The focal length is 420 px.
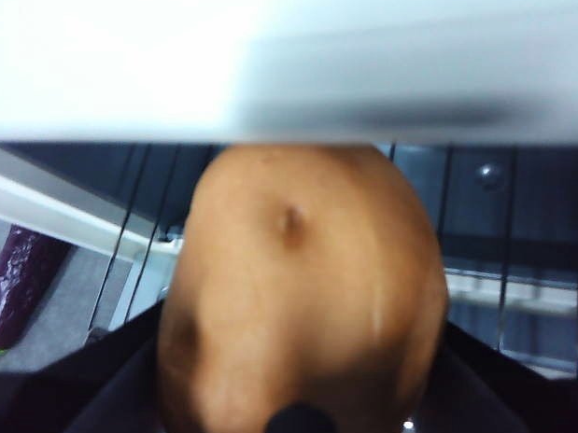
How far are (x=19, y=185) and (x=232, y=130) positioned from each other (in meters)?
0.158

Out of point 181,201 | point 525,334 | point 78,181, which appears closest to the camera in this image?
point 525,334

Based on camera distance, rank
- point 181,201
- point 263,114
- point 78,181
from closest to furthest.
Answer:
point 263,114, point 78,181, point 181,201

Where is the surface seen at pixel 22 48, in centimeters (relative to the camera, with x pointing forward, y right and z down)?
(7.0, -4.4, -2.8)

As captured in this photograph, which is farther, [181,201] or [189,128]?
[181,201]

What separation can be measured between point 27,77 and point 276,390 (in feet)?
0.229

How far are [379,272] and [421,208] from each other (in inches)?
0.82

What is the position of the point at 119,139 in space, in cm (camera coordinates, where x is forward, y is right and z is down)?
(8.3, -3.3, -1.5)

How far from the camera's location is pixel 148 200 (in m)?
0.240

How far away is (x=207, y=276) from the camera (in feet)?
0.252

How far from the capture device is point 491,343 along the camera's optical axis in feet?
0.624

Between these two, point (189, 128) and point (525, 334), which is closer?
point (189, 128)

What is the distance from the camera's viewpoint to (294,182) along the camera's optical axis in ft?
0.256

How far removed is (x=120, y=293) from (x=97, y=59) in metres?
0.286

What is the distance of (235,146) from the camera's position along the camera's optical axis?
8.7 cm

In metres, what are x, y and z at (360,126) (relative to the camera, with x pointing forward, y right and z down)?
(0.067, 0.011, -0.014)

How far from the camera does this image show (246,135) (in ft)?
0.243

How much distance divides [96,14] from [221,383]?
2.38 inches

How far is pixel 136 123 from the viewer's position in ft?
0.253

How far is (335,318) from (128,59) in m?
0.054

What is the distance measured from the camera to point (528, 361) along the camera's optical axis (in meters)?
0.186

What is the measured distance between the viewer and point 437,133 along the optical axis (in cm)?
6.5

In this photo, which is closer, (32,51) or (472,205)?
(32,51)
